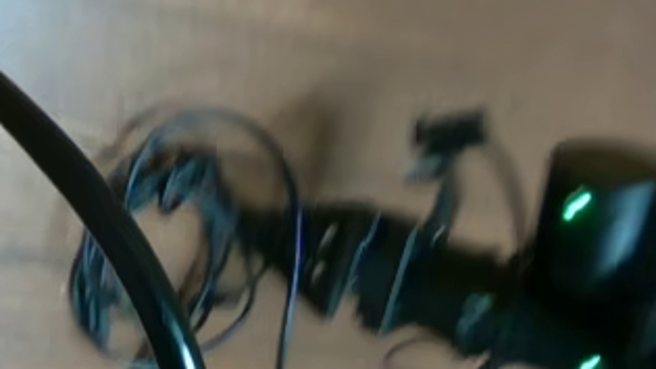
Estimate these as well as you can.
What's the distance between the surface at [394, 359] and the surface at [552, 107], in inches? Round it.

12

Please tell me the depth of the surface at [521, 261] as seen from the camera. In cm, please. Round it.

38

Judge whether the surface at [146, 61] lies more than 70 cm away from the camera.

no

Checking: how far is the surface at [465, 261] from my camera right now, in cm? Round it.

39

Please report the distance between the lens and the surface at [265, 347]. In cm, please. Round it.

50

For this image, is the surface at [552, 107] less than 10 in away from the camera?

no

